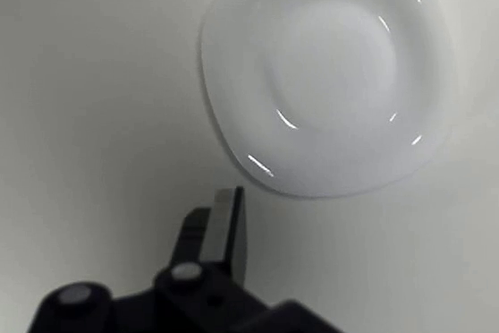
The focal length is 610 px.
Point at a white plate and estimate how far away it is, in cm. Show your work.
Position in the image: (329, 69)
Opposite edges: (203, 91), (452, 49)
Span in pixels = √((452 - 203)² + (91 - 49)²) = 253 px
Physical span ≈ 22.5 cm
Distance from the camera = focal length × physical span / span in pixels = 610 × 22.5 / 253 = 54.2 cm
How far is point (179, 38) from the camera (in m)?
0.573
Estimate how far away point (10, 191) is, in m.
0.655
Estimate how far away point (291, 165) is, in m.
0.574
